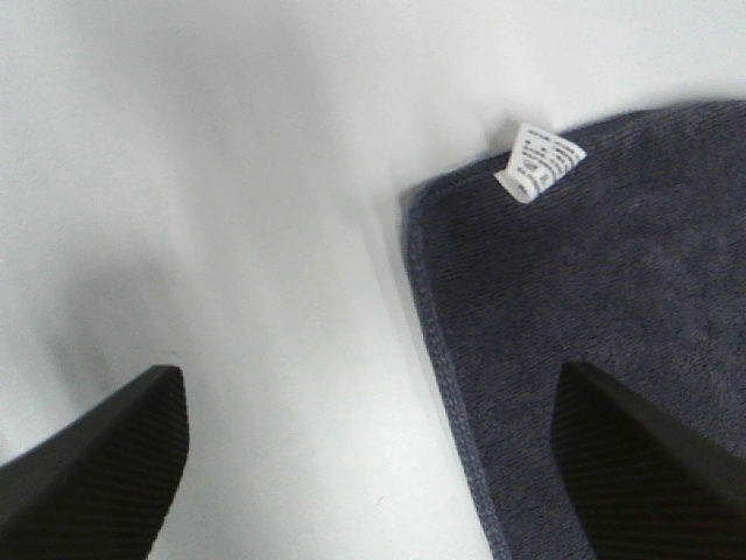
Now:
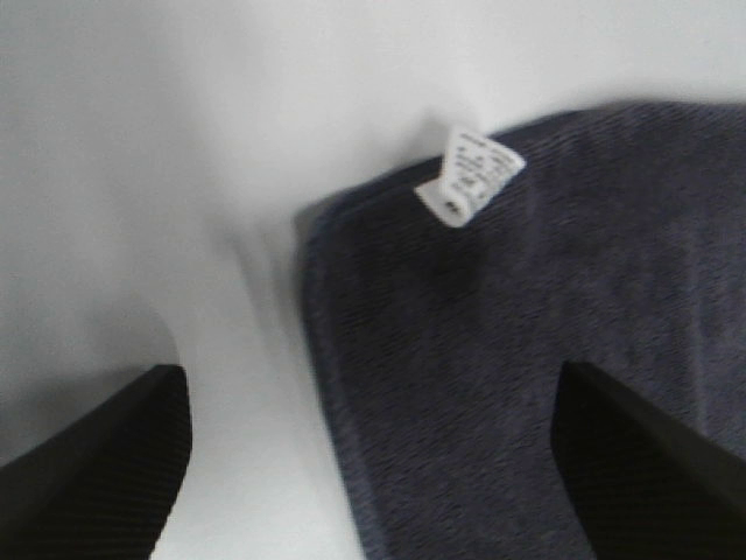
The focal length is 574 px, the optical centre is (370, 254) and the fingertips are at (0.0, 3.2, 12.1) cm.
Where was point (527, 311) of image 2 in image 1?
[602, 281]
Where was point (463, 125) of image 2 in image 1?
[531, 123]
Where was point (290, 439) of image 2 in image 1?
[402, 361]
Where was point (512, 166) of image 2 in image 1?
[572, 155]
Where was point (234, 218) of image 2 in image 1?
[355, 195]
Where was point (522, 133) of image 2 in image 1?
[590, 129]
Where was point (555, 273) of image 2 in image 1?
[628, 249]
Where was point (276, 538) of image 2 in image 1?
[393, 435]
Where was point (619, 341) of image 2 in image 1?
[697, 315]
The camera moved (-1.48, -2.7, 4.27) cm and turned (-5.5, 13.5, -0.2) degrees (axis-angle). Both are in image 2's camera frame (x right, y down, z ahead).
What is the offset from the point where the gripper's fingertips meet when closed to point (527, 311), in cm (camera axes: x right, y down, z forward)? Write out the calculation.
Same point in image 1: (602, 281)
Lens distortion: small
Without the rotation = (602, 281) rotated by (5.5, -13.5, 0.2) degrees = (456, 226)
Shift in y = 226 - 311 = -85 px
Pixels from centre = 226 - 254 = -28 px
Depth = (focal length * move down - pixels from centre * move ahead) / shift = (574 * (-2.7) - (-28) * 4.27) / (-85) = (-1549.8 - (-119.56)) / (-85) = -1430.24 / (-85) = 16.8 cm
Right of the camera = (x - centre x) * depth / focal length = (527 - 370) * 16.8 / 574 = 4.6 cm
Down from the camera = (y - centre y) * depth / focal length = (311 - 254) * 16.8 / 574 = 1.7 cm
From the fingertips = (right, down, depth) - fingertips = (4.6, 1.7, 16.8) - (0.0, 3.2, 12.1) = (4.6, -1.5, 4.7) cm
Between the fingers? no
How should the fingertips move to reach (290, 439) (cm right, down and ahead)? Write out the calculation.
Same point in image 1: (402, 361)
Lens distortion: small
Without the rotation = (402, 361) rotated by (5.5, -13.5, 0.2) degrees = (266, 306)
Shift in y = 306 - 439 = -133 px
Pixels from centre = 306 - 254 = 52 px
Depth = (focal length * move down - pixels from centre * move ahead) / shift = (574 * (-2.7) - 52 * 4.27) / (-133) = (-1549.8 - 222.04) / (-133) = -1771.84 / (-133) = 13.3 cm
Right of the camera = (x - centre x) * depth / focal length = (290 - 370) * 13.3 / 574 = -1.9 cm
Down from the camera = (y - centre y) * depth / focal length = (439 - 254) * 13.3 / 574 = 4.3 cm
From the fingertips = (right, down, depth) - fingertips = (-1.9, 4.3, 13.3) - (0.0, 3.2, 12.1) = (-1.9, 1.1, 1.2) cm
Between the fingers? maybe
